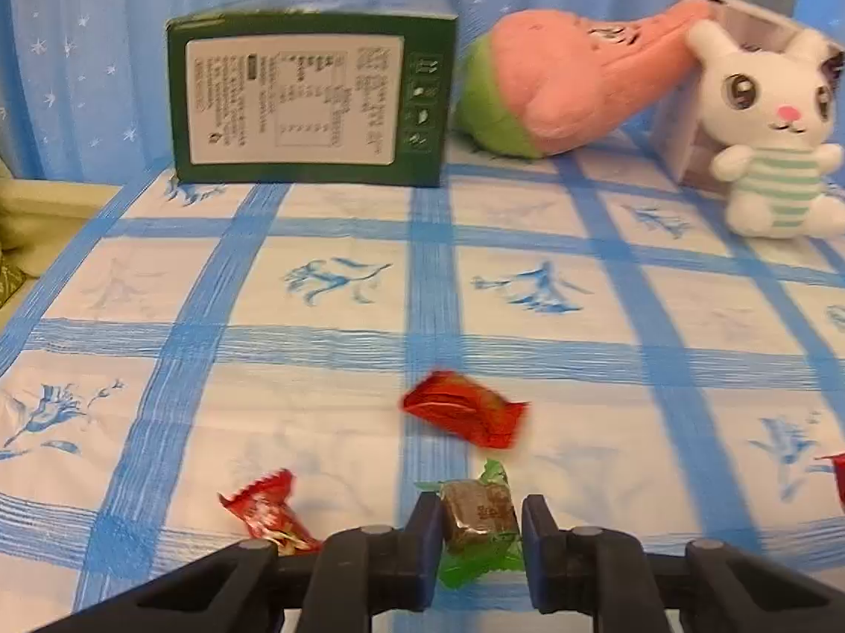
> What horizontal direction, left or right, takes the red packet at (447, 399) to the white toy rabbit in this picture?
right
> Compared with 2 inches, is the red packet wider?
No.
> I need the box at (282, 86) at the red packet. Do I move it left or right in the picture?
right
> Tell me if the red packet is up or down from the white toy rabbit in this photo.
down
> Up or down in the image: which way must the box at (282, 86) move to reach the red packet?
down
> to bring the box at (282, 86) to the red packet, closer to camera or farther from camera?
closer
